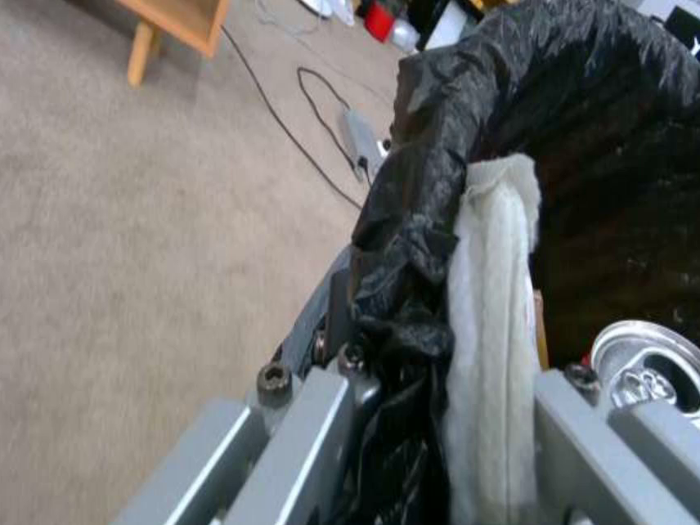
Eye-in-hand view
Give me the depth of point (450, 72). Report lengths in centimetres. 11.4cm.
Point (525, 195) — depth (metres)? 0.106m.
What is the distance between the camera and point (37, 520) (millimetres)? 453mm.
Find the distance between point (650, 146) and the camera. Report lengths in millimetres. 169mm.
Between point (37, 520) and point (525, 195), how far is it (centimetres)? 57.8cm.
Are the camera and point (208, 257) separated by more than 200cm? No.
